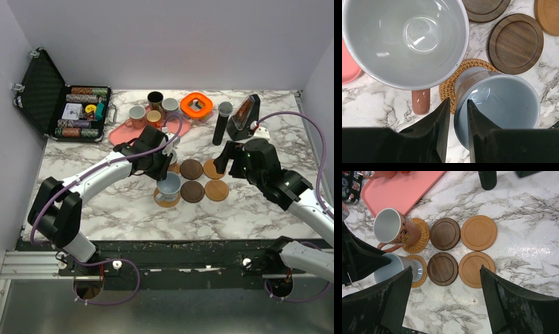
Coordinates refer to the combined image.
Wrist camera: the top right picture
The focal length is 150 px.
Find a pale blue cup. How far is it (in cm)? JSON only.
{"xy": [502, 105], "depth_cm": 18.6}
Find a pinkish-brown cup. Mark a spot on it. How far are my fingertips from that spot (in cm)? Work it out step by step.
Where the fingertips would meet: pixel (458, 102), depth ≈ 14.9 cm
Pinkish-brown cup: pixel (403, 36), depth ≈ 18.0 cm
Ahead = object depth - fingertip depth = 18.0 - 14.9 = 3.1 cm
Right of the fingertips ≈ -6.8 cm
Down from the fingertips ≈ -7.6 cm
Total distance = √(ahead² + right² + down²) = √(3.1² + (-6.8)² + (-7.6)²) = 10.7 cm
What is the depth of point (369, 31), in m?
0.109
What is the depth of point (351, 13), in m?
0.093
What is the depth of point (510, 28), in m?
0.215
